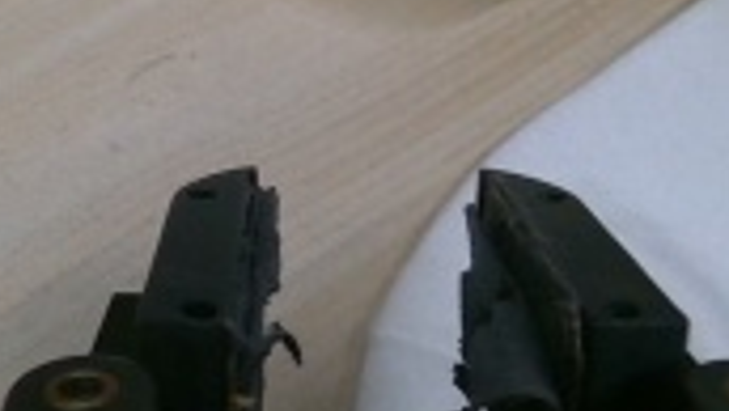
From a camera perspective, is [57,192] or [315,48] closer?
[57,192]

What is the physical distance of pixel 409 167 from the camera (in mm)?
148

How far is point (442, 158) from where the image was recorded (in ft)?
0.492

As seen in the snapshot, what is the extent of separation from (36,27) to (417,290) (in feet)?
0.238

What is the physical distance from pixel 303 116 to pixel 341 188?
0.045ft

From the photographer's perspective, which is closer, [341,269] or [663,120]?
[341,269]

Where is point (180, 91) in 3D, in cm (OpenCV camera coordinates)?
(-2.9, -1.8, 14.4)

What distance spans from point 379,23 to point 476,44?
17 mm

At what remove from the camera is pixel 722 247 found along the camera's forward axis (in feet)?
0.501

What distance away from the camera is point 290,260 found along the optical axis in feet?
0.445

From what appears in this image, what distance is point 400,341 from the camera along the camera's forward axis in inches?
5.16

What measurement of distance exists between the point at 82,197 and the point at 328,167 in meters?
0.038

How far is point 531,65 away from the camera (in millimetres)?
162

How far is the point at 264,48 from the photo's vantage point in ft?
0.495

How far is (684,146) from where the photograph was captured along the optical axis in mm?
160

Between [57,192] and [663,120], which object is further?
[663,120]

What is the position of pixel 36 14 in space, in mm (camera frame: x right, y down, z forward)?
(-53, -31, 143)

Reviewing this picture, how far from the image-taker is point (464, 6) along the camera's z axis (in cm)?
16.5

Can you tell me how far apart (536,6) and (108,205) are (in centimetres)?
8.5

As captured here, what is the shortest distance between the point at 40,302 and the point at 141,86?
38mm

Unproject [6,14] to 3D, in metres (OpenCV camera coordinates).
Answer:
(-0.057, -0.030, 0.142)
